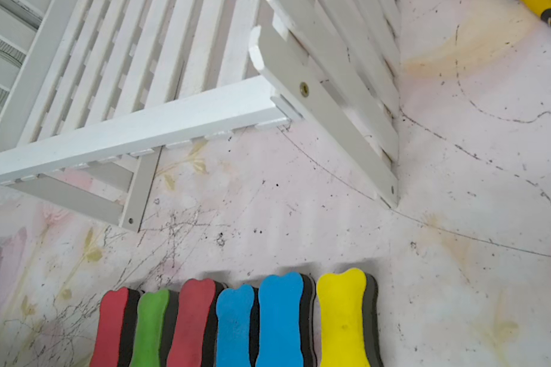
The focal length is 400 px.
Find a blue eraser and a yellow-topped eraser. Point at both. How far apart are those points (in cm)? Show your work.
Blue eraser: at (235, 300), depth ≈ 30.8 cm
Yellow-topped eraser: at (346, 293), depth ≈ 26.5 cm
Gap across the image ≈ 8.5 cm
Depth gap = 30.8 - 26.5 = 4.3 cm
Total distance = √(gap across the image² + depth gap²) = √(8.5² + 4.3²) = 9.5 cm
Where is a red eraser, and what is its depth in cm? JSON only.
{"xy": [195, 330], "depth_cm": 31.7}
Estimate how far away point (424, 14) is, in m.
0.348
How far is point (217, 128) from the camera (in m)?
0.202
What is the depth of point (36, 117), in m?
0.322
